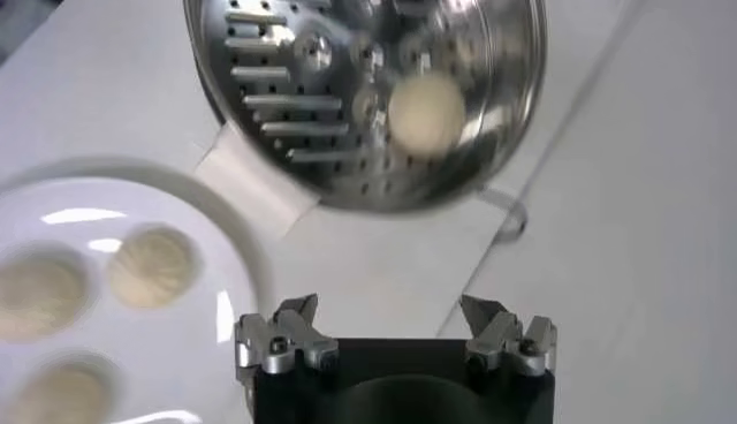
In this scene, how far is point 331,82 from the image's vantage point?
0.344m

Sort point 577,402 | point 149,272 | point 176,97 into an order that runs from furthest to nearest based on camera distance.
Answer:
point 577,402, point 176,97, point 149,272

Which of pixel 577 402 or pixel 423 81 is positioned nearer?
pixel 423 81

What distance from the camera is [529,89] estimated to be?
0.336 metres

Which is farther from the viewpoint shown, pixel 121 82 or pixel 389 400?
pixel 121 82

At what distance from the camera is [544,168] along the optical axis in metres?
0.617

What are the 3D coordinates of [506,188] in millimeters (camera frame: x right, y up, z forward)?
(211, 40, 595)

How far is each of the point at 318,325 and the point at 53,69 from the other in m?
0.409

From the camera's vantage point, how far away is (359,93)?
355 millimetres

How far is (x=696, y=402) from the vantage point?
789 mm

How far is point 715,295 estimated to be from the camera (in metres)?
0.797

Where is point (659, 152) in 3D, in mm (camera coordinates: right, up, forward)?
(554, 118, 722)

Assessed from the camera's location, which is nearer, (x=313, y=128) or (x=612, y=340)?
(x=313, y=128)

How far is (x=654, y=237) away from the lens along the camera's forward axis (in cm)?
72.3

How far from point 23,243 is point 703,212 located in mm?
1110

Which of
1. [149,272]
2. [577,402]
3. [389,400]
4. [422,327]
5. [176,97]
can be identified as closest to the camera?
[389,400]

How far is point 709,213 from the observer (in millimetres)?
782

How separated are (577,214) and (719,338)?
1.647ft

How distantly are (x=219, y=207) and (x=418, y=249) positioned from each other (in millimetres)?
273

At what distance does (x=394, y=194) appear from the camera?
0.345 meters

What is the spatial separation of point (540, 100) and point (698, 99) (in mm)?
417

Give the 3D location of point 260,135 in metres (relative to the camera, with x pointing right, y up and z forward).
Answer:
(-0.097, 0.068, 0.328)

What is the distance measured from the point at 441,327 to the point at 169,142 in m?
0.439
